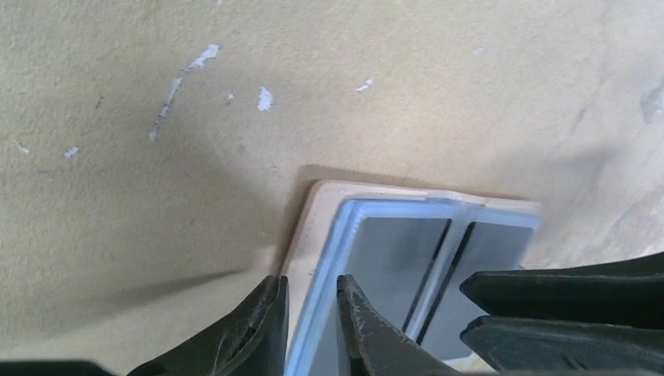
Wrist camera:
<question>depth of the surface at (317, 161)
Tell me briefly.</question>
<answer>Its depth is about 15.3 cm.</answer>
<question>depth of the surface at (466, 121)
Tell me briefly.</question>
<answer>Its depth is about 18.8 cm.</answer>
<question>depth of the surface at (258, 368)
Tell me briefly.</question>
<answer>Its depth is about 9.2 cm.</answer>
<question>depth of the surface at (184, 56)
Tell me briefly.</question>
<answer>Its depth is about 11.6 cm.</answer>
